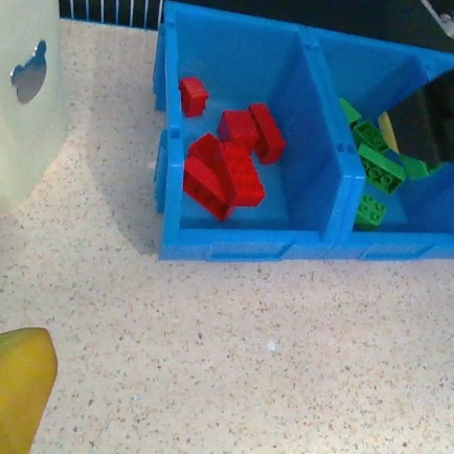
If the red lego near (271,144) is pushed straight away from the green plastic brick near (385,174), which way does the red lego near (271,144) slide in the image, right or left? left
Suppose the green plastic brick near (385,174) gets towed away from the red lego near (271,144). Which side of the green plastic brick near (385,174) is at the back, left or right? left
